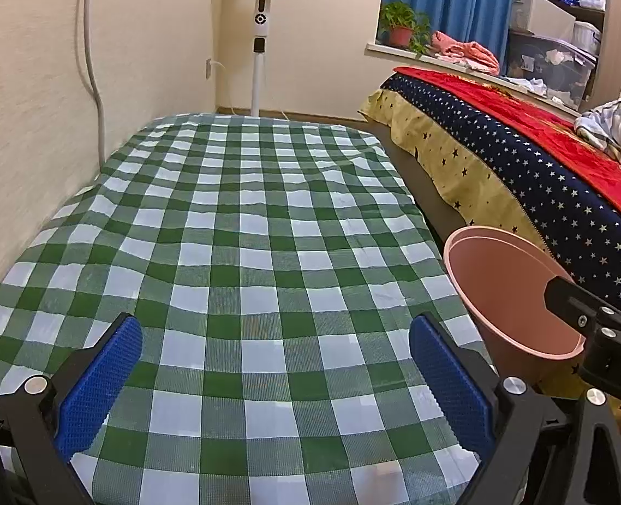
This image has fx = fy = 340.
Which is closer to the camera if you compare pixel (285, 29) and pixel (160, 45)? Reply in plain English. Pixel (160, 45), by the look of it.
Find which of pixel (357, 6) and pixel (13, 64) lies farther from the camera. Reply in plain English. My answer is pixel (357, 6).
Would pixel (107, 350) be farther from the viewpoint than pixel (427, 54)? No
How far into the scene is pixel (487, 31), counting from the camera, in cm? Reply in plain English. I'd estimate 192 cm.
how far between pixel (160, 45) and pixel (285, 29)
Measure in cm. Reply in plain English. I get 99 cm.
